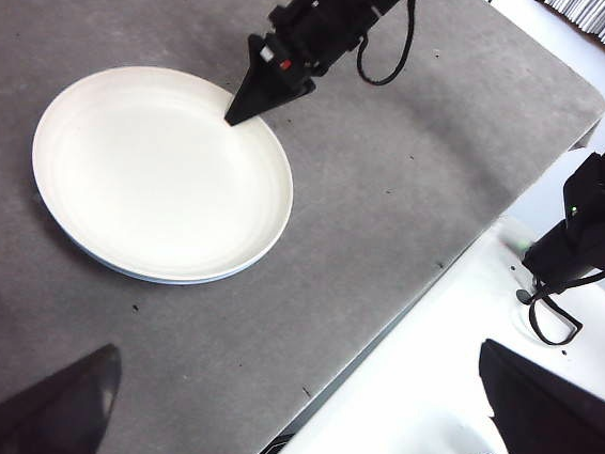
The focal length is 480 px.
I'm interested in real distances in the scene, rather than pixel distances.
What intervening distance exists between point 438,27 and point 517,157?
0.978 feet

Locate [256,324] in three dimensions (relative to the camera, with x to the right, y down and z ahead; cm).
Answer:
(-4.1, 8.6, 42.7)

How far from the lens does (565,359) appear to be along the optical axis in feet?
1.66

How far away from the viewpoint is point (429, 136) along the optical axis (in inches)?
26.30

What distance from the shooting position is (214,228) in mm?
452

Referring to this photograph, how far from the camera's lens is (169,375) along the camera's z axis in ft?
1.25

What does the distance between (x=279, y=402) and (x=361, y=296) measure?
13.8 cm

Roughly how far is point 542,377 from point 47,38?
0.61 m

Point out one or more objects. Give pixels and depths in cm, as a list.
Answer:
- white plate [159, 175]: 45.4 cm

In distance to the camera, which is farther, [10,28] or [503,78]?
[503,78]

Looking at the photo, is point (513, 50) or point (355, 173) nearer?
point (355, 173)

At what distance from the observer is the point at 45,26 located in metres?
0.56

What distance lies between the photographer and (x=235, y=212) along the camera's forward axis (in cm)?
46.9

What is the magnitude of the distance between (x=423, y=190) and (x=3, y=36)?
1.650ft

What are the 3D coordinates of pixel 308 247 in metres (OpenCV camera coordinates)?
(0.006, 0.021, 0.492)

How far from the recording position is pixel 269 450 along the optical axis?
37.4cm

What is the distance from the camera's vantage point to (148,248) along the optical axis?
421mm
